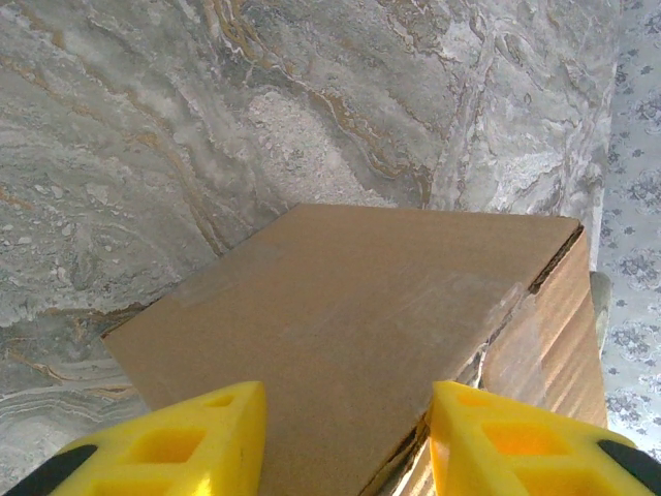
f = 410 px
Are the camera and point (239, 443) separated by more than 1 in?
yes
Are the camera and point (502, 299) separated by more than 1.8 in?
yes
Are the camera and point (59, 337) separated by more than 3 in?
yes
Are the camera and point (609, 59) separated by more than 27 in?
no
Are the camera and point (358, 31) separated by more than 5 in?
yes
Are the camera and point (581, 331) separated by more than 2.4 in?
yes
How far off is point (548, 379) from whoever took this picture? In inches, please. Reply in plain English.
Its depth is about 5.0 in.
